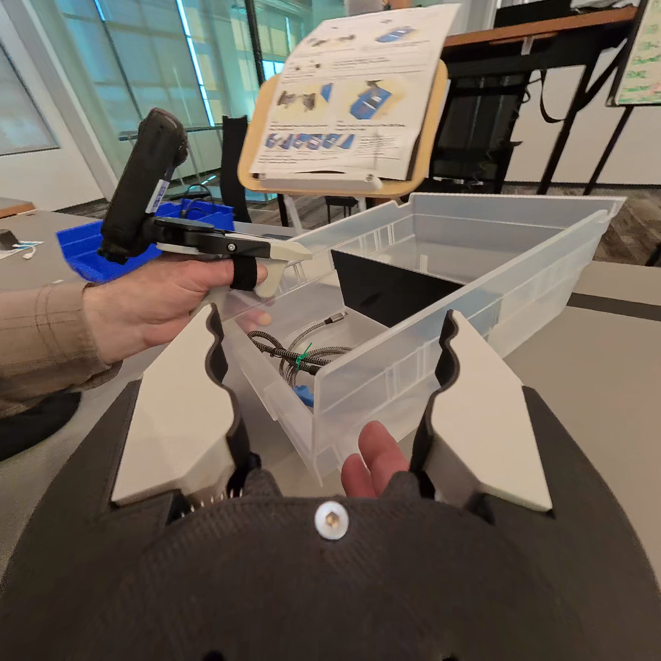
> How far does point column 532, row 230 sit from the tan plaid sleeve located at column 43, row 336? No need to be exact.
Looks like 0.42 m.
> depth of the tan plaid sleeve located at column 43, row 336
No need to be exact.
That's 0.21 m.
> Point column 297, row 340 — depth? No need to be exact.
Its depth is about 0.31 m.
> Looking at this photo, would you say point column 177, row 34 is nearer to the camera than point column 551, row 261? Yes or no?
No.
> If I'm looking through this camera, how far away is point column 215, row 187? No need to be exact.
About 4.48 m.
